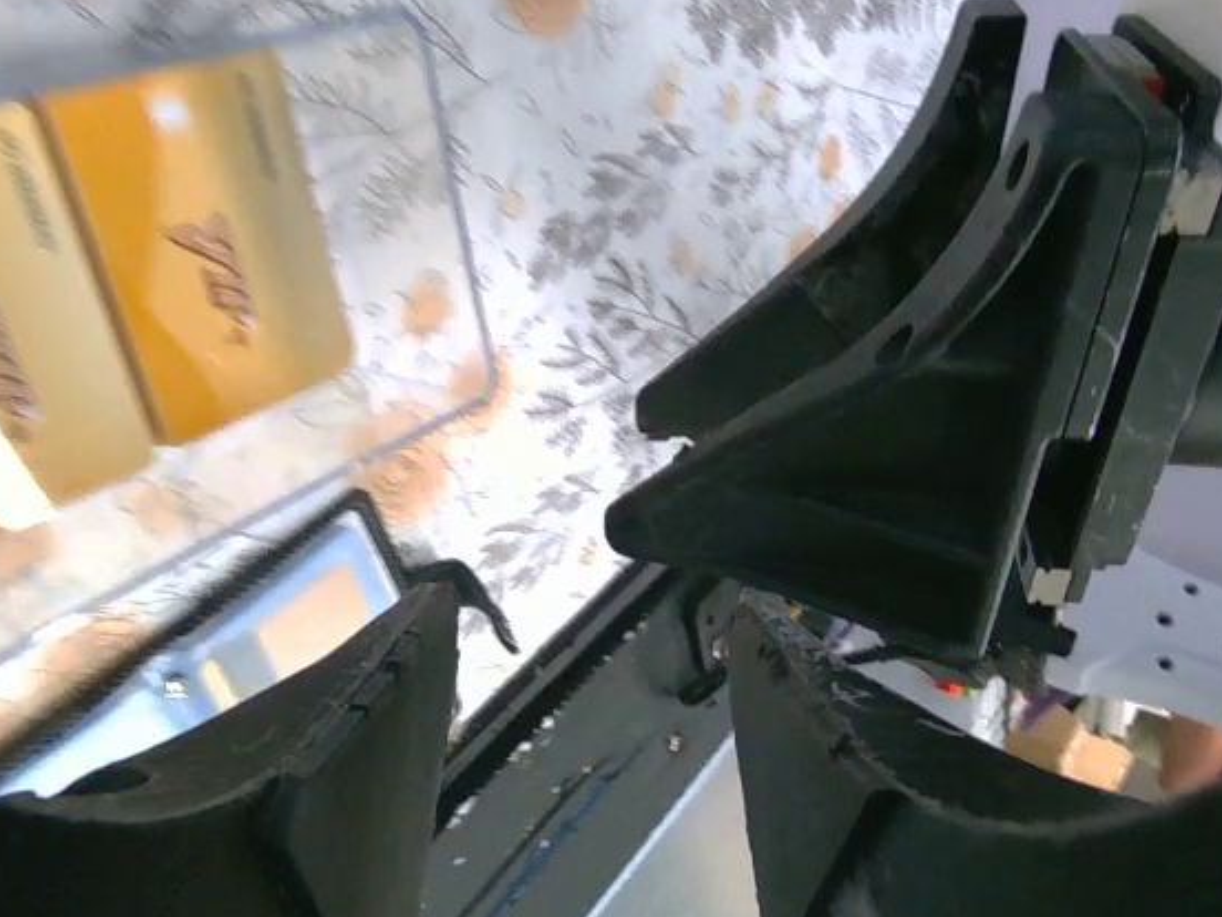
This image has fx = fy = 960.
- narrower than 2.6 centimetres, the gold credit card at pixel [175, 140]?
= no
